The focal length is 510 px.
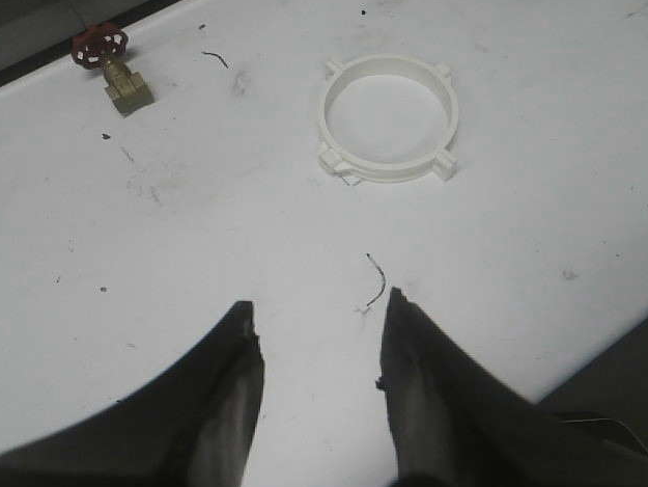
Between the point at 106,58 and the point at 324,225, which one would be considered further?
the point at 106,58

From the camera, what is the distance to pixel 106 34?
44.5 cm

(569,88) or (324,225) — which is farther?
(569,88)

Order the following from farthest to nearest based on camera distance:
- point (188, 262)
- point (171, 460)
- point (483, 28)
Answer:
point (483, 28)
point (188, 262)
point (171, 460)

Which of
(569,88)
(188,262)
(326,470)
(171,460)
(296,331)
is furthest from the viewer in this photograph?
(569,88)

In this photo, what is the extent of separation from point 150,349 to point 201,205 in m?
0.120

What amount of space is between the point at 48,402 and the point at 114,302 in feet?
0.258

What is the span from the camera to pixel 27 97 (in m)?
0.474

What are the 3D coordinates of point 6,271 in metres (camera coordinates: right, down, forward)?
(-0.250, 0.022, 0.406)

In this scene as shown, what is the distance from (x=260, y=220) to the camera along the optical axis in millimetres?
411

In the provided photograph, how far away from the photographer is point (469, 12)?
1.593ft

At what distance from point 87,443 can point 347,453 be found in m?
0.301

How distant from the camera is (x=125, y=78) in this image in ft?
1.463

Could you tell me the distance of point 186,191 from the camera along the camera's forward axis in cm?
42.5

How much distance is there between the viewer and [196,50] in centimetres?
48.6

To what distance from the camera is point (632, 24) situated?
18.44 inches

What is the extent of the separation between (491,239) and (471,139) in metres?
0.092

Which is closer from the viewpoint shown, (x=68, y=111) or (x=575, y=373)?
(x=575, y=373)

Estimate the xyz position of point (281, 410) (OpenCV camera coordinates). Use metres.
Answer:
(-0.029, 0.113, 0.353)

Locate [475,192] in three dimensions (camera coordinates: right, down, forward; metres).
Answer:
(0.122, -0.041, 0.409)

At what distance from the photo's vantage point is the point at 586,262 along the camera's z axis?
1.252 feet

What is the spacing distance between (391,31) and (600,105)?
198mm

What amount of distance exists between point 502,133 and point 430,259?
0.435ft
